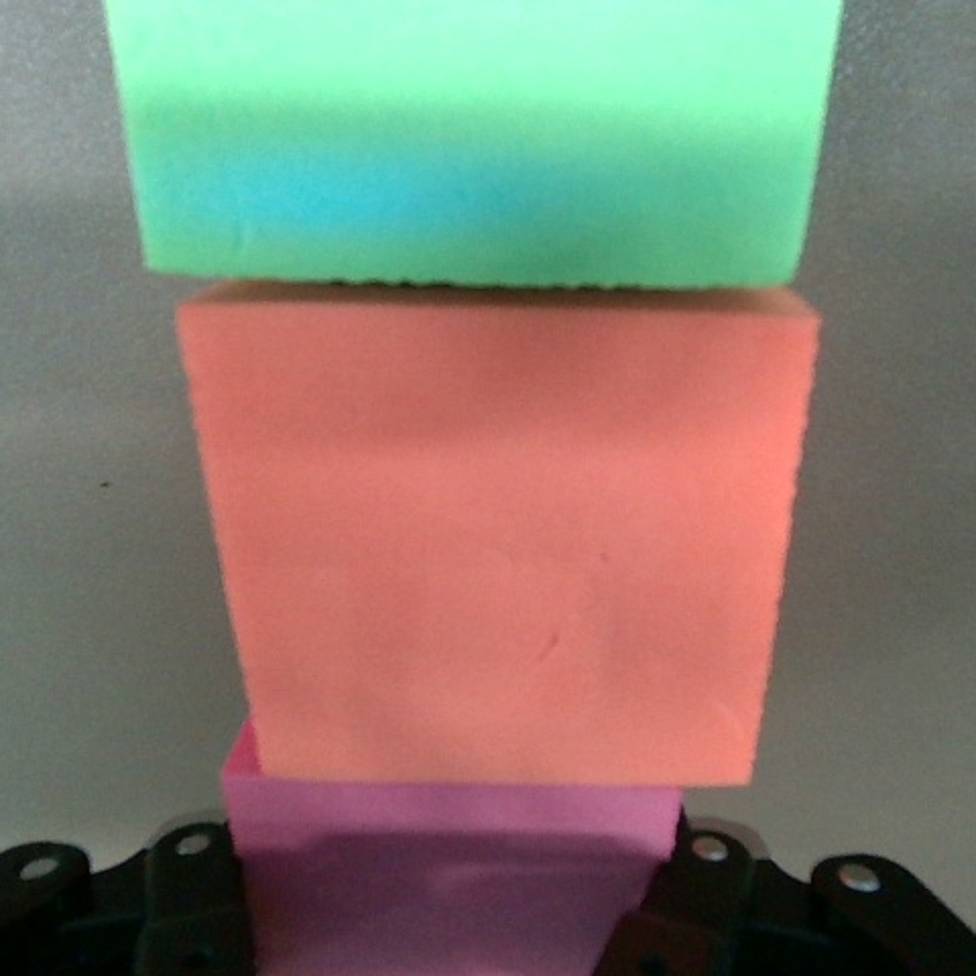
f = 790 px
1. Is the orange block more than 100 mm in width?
Nope
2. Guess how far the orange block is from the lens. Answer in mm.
77 mm
